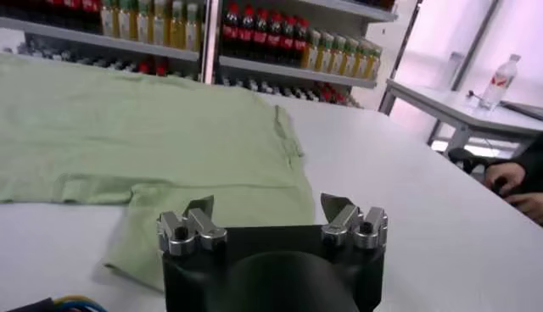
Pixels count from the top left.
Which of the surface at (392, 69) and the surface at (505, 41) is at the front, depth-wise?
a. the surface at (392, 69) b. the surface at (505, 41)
a
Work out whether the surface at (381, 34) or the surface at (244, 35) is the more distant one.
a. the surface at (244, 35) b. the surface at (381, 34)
b
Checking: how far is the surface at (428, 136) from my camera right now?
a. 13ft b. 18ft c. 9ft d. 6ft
c
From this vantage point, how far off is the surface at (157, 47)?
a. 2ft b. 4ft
b
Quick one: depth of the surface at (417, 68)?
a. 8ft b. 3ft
a
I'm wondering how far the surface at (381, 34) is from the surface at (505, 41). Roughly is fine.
5ft
